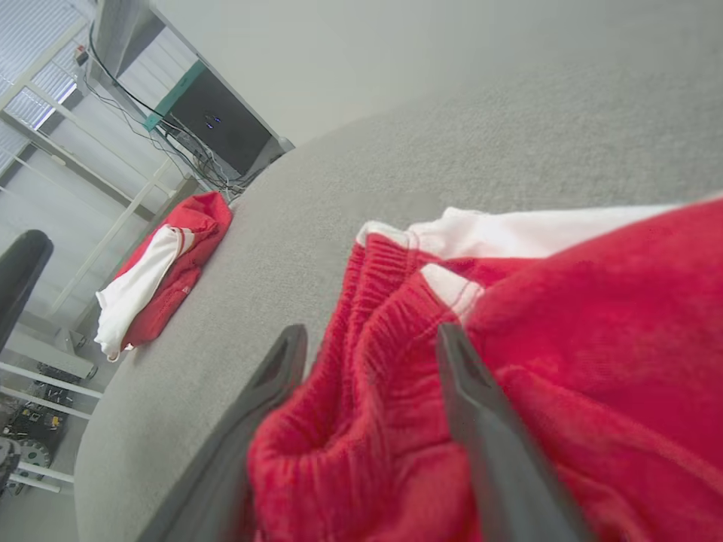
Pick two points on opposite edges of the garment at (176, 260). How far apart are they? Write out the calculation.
Actual size ≈ 20.7 cm
Opposite edges: (100, 344), (226, 205)
Size in the image = sqrt((226 - 100)^2 + (344 - 205)^2) = 188 px
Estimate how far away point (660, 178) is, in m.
0.123
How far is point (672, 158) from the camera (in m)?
0.124
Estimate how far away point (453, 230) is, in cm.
13.3
